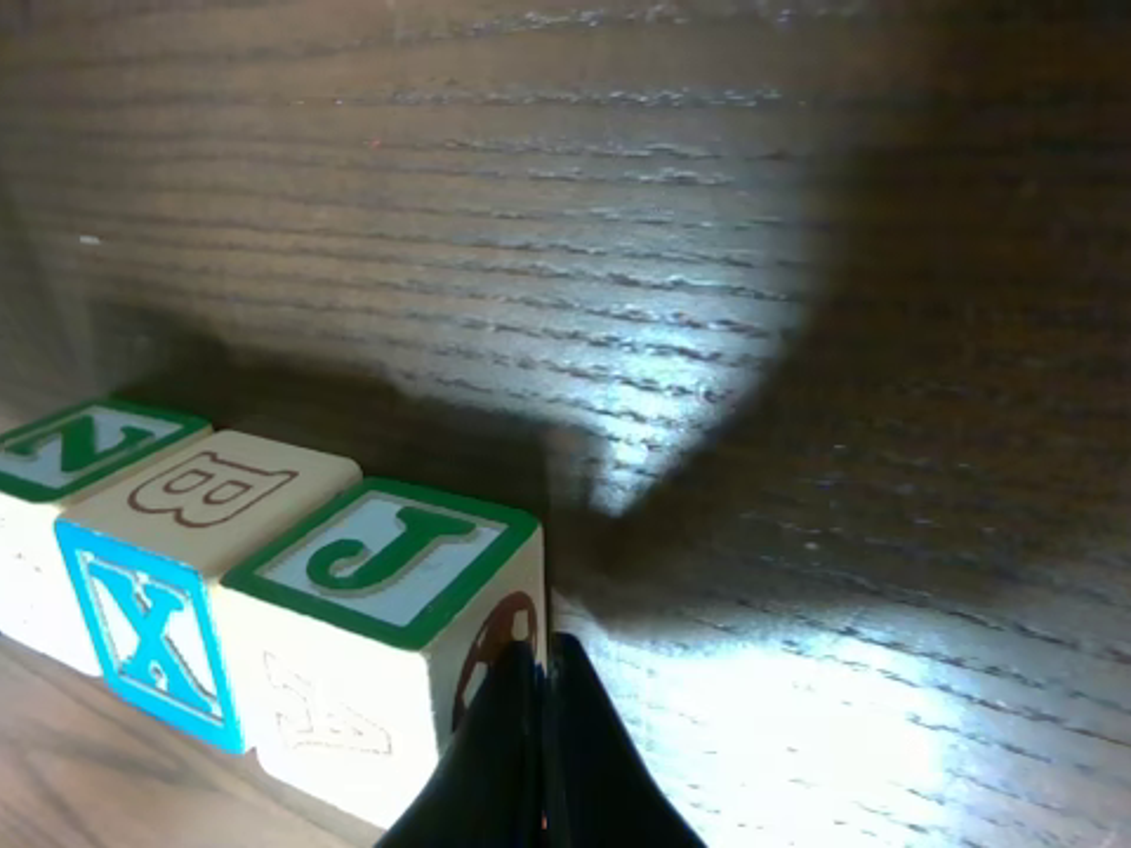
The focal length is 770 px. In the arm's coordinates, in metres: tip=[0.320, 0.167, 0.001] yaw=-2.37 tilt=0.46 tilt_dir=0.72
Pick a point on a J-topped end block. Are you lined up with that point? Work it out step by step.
J-topped end block: pixel (368, 618)
Where the gripper would land: (569, 636)
Gap right in the image ≈ -0.014 m
Gap up in the image ≈ 0.016 m
Image right, in the arm's axes = (cos(yaw), sin(yaw)) = (cos(-2.37), sin(-2.37)) = (-0.717, -0.697)
Image up, in the arm's axes = (-sin(yaw), cos(yaw)) = (0.697, -0.717)
Move = gap right · image right + gap up · image up = -0.014 · (-0.717, -0.697) + 0.016 · (0.697, -0.717) = (0.021, -0.002) m
Goal = tip + move = (0.320, 0.167) + (0.021, -0.002) = (0.341, 0.165) m
Distance to move = √(0.021² + (-0.002)²) = 0.021 m
Lined up (within 0.02 m)? 0.021 ≥ 0.02, so no
